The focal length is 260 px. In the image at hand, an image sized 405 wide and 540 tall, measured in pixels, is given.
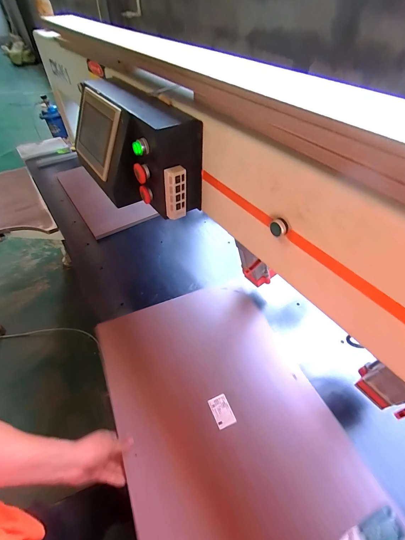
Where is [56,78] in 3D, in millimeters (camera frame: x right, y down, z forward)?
(-661, -867, 1157)

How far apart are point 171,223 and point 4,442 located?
0.844 m

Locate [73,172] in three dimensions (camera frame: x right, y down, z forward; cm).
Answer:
(-61.2, -46.6, 122.8)

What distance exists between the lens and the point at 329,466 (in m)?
0.510

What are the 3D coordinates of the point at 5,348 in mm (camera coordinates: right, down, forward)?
(-1136, 447, 1494)

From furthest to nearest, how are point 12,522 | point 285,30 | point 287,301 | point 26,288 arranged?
point 26,288 → point 285,30 → point 287,301 → point 12,522

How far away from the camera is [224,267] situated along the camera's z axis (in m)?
1.173

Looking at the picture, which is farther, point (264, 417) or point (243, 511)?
point (264, 417)

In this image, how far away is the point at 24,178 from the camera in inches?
46.16

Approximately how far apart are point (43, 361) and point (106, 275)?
2.103ft

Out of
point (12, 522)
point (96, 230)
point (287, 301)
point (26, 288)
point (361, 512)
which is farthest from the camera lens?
point (26, 288)

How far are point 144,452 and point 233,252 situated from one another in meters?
0.794

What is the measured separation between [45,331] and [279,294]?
137.4 cm

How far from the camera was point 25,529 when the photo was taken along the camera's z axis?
420 mm

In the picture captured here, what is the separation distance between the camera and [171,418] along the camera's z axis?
0.585 metres

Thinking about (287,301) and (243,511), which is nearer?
(243,511)

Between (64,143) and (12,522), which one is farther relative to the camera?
(64,143)

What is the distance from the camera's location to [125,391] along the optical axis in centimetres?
59.5

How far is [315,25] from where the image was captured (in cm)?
125.9

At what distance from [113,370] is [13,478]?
9.64 inches

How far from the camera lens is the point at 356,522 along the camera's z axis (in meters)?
0.466

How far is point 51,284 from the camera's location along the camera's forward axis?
1.808 metres

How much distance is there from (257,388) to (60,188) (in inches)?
44.79
